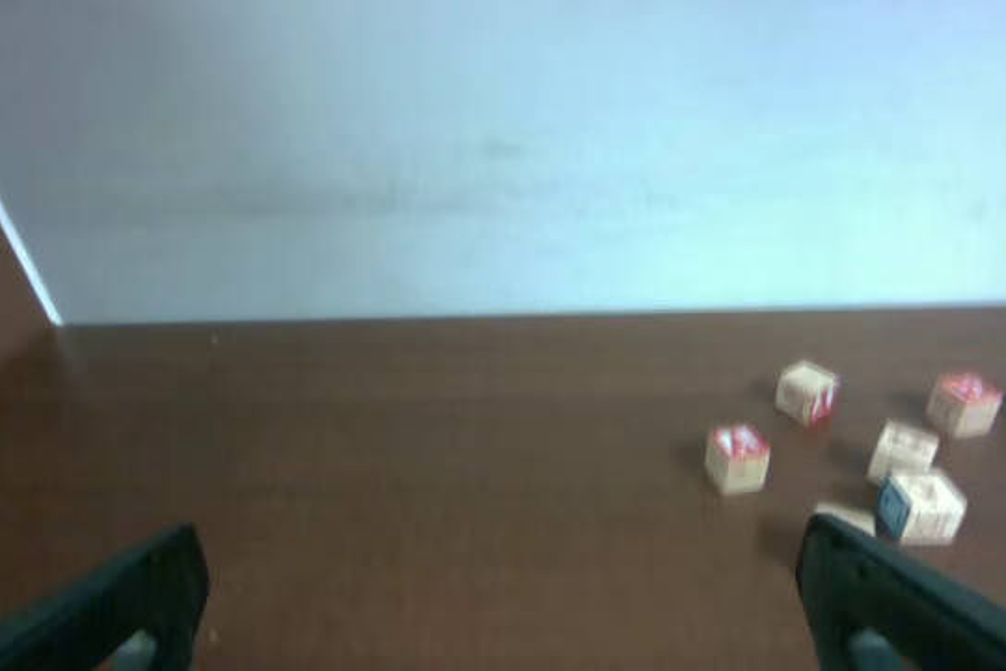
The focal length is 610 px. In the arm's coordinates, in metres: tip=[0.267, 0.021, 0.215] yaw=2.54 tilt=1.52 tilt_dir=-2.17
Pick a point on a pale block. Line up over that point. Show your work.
Pale block: at (921, 504)
Spot straight below the gripper: below the picture
Gap right in the picture: about 0.236 m
Gap up in the picture: about 0.196 m
Picture right, in the arm's axes = (cos(yaw), sin(yaw)) = (cos(2.54), sin(2.54)) = (-0.824, 0.566)
Picture up, in the arm's axes = (-sin(yaw), cos(yaw)) = (-0.566, -0.824)
Move = gap right * picture right + gap up * picture up = 0.236 * (-0.824, 0.566) + 0.196 * (-0.566, -0.824) = (-0.305, -0.028) m
Goal = tip + move = (0.267, 0.021) + (-0.305, -0.028) = (-0.038, -0.007) m
Length of the move = sqrt((-0.305)^2 + (-0.028)^2) = 0.306 m
Lined up to begin with (within 0.02 m)? 0.306 >= 0.02, so no
